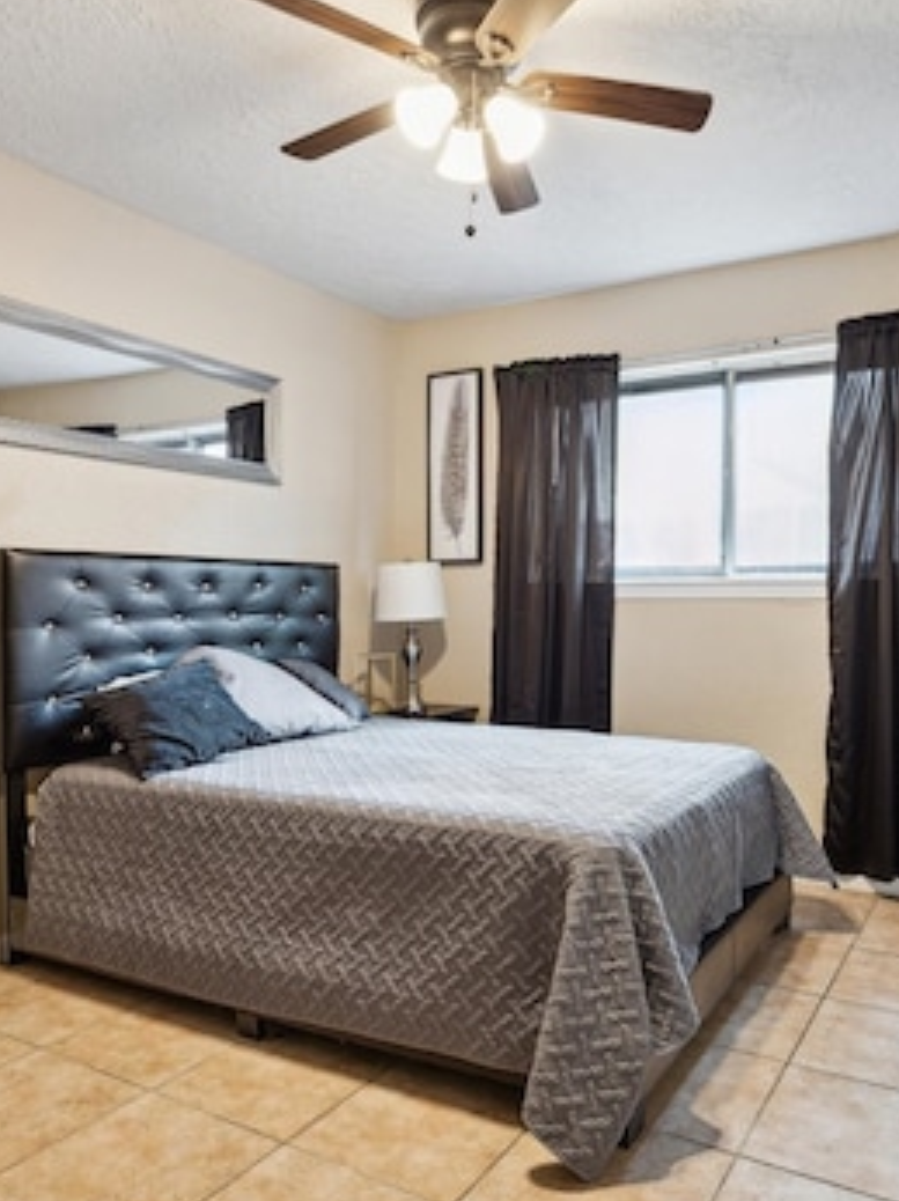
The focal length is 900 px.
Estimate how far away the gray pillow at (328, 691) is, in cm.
355.3
